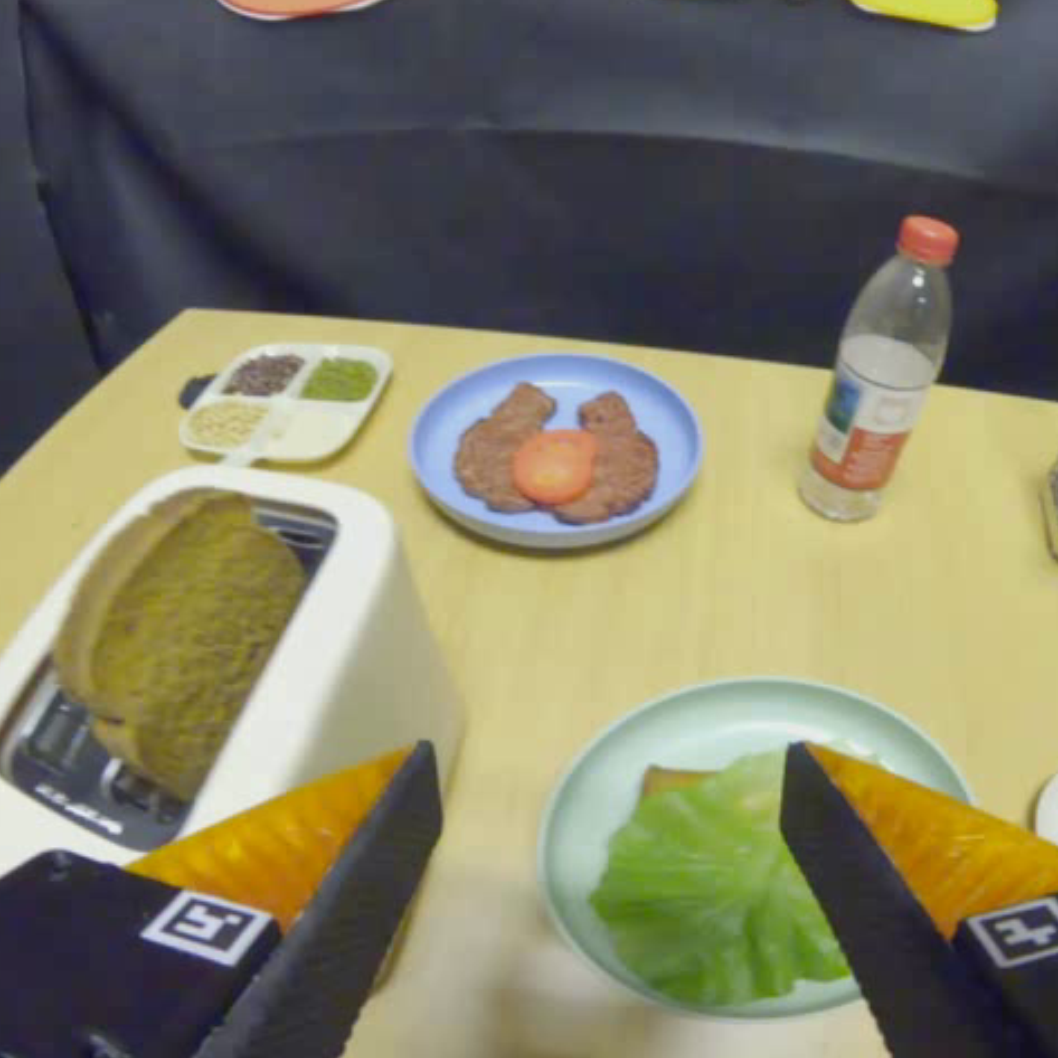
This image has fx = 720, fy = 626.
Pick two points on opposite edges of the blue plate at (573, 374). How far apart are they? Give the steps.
Physical span ≈ 20.9 cm
Edges: (410, 451), (701, 451)
Apparent span = 701 - 410 = 291 px
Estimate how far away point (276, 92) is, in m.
0.60
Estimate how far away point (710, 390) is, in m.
0.62
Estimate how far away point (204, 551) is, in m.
0.18
